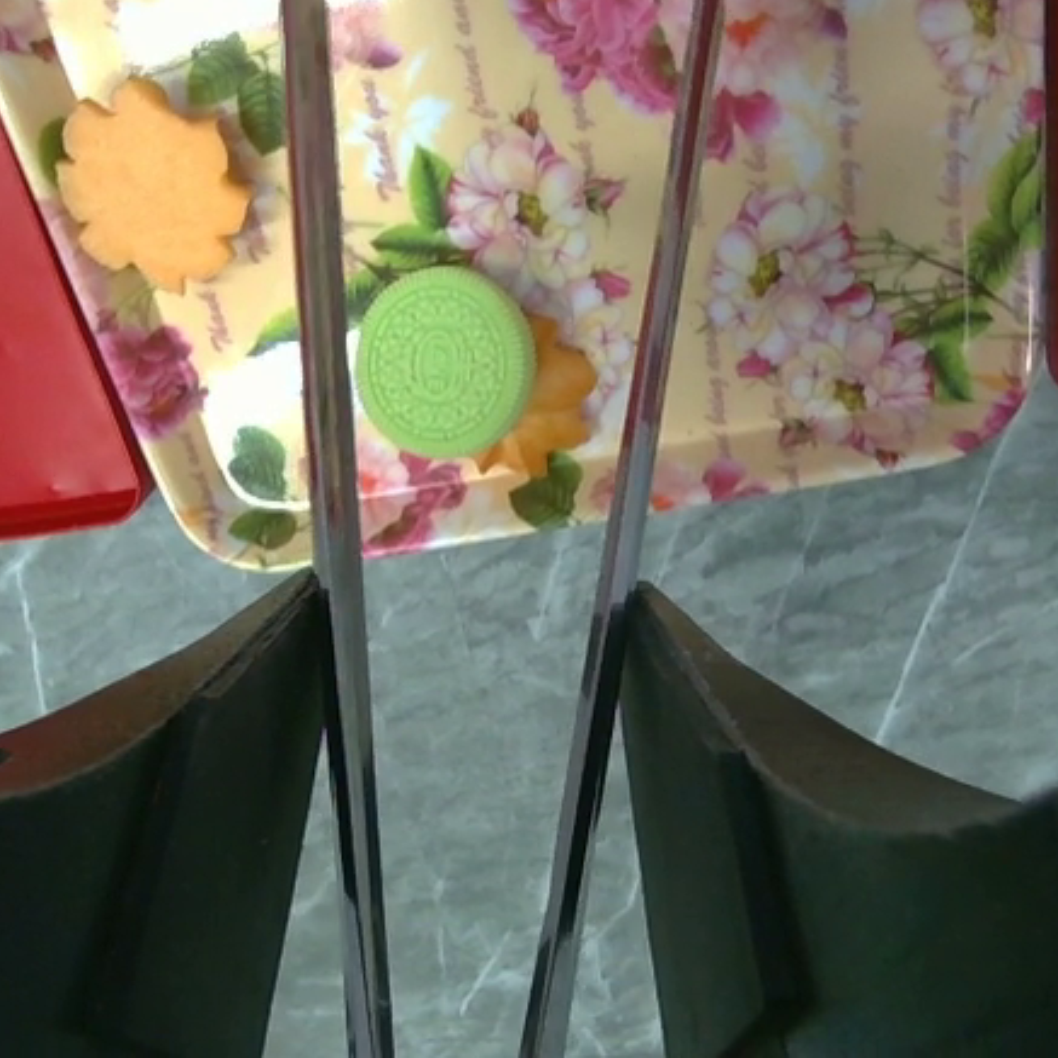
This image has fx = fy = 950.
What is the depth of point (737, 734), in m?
0.086
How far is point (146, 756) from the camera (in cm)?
7.8
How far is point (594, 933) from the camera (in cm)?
32.9
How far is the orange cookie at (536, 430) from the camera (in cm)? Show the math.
Actual size ≈ 3.6 cm
Opposite edges: (519, 476), (568, 347)
Size in pixels = √((568 − 519)² + (476 − 347)²) = 138 px
Distance from the camera = focal length × actual size ÷ size in pixels = 950 × 3.6 ÷ 138 = 24.8 cm
